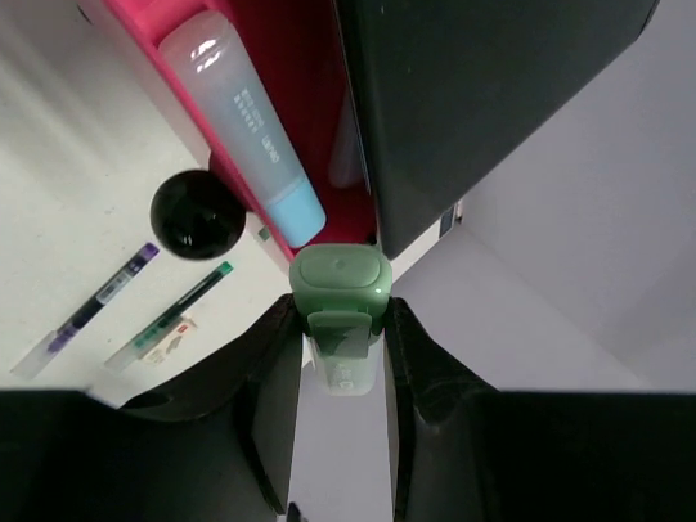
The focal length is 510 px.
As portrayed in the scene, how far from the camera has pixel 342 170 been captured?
0.211 metres

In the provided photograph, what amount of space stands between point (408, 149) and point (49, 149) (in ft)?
0.734

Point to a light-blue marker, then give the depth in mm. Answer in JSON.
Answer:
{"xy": [248, 129], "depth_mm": 154}

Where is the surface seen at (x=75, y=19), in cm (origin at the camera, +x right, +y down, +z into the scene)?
(-13.4, -11.9, 24.7)

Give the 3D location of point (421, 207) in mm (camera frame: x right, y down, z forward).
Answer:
(31, -22, 210)

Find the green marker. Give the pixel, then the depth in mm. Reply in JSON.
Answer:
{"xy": [338, 282], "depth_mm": 125}

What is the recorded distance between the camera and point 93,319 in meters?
0.409

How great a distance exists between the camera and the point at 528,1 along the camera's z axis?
15.5 cm

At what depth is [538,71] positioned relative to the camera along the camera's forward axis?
19.6 centimetres

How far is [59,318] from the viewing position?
382mm

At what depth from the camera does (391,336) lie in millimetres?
110

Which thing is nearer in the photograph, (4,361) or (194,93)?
(194,93)

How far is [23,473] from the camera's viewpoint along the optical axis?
0.032 m

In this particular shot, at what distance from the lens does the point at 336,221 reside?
239 millimetres

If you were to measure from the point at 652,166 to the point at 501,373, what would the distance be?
18.69 inches

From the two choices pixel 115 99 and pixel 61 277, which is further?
pixel 61 277

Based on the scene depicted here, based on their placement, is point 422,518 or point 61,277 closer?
point 422,518

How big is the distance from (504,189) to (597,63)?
0.546m

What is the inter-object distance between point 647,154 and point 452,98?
1.457ft
